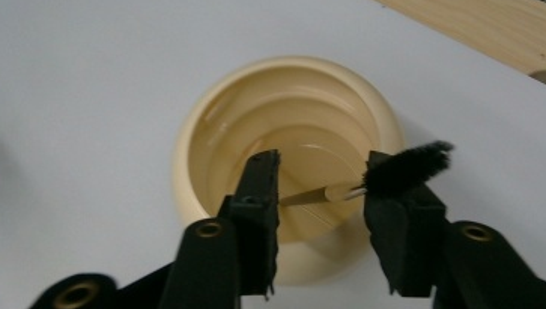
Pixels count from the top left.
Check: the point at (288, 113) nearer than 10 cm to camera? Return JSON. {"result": false}
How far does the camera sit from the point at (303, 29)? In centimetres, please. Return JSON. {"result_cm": 27.2}
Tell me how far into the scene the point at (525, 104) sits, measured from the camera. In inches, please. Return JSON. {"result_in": 8.7}
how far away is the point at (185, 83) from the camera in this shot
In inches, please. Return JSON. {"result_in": 10.8}
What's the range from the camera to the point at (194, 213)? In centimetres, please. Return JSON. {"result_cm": 12.8}
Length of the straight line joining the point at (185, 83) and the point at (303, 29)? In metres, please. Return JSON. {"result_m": 0.108}
